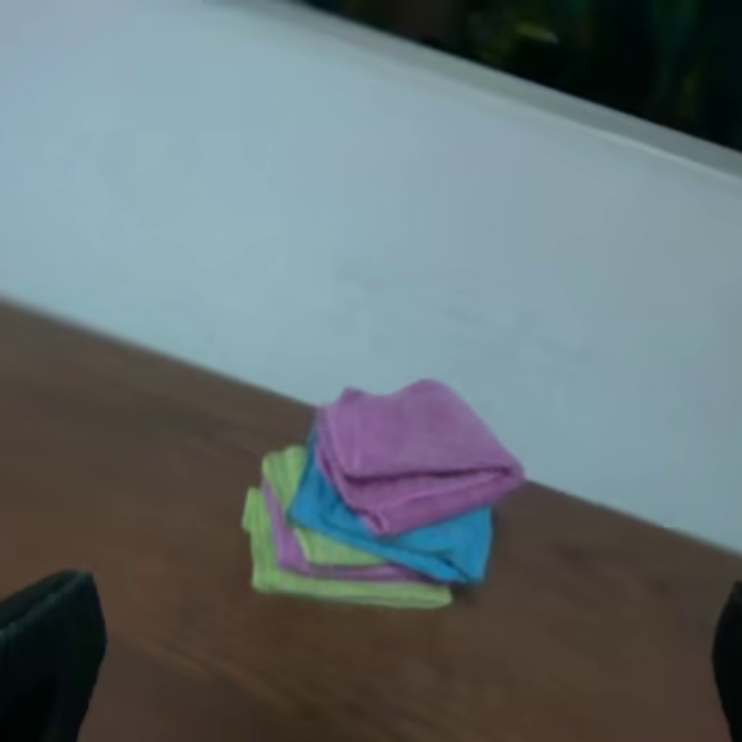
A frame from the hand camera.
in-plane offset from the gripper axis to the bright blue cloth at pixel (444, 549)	Right 2.8 centimeters, down 26.4 centimeters
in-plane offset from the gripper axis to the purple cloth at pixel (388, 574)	Left 1.3 centimeters, down 29.8 centimeters
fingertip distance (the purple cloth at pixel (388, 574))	44.3 centimeters
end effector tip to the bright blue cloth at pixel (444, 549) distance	41.4 centimeters
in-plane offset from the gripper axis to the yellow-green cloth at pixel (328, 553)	Left 5.6 centimeters, down 26.3 centimeters
